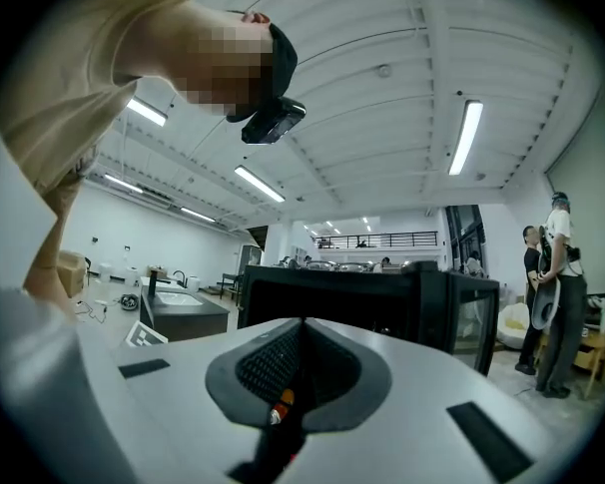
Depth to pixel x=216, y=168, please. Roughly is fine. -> 2.6 metres.
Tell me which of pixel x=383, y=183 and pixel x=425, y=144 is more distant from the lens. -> Pixel x=383, y=183.
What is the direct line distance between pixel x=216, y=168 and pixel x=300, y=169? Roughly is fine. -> 1.7 metres.
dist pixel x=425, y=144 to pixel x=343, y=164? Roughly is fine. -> 1.3 metres.
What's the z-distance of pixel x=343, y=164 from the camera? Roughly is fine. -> 2.3 metres.
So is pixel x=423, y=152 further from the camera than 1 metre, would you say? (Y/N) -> Y.
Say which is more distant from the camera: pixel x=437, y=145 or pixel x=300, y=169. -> Pixel x=300, y=169.
